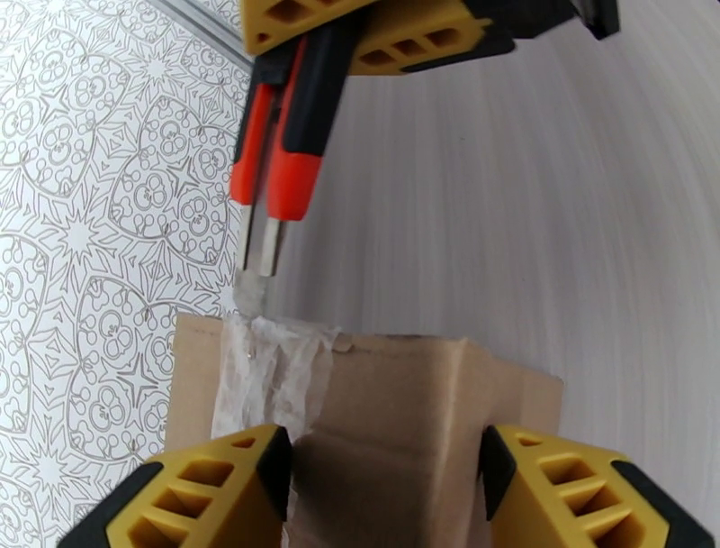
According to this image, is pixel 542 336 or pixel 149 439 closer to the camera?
pixel 542 336

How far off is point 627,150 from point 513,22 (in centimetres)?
19.9

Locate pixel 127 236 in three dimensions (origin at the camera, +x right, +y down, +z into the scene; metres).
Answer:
(-0.277, -0.027, 0.341)

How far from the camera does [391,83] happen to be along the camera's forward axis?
0.397 m

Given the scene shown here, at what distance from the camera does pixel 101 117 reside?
0.320m

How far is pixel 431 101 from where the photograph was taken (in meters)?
0.347

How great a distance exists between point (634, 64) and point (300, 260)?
14.61 inches

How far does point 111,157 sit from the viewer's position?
1.087ft

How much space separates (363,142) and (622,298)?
29.3cm

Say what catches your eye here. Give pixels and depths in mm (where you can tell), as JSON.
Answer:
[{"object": "clear tape", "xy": [265, 369]}, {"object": "orange knife", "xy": [278, 153], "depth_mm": 96}]

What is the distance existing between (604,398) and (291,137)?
0.207 metres

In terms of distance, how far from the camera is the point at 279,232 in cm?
10.7

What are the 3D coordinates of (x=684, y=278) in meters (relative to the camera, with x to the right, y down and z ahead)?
(0.182, 0.010, 0.170)

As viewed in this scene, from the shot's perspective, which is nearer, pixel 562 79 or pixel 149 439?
pixel 562 79

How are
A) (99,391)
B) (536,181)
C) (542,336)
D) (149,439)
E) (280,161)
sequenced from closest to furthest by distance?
(280,161)
(542,336)
(536,181)
(99,391)
(149,439)

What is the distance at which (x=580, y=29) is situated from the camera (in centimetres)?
26.7

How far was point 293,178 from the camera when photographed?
0.098m

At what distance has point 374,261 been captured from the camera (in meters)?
0.320
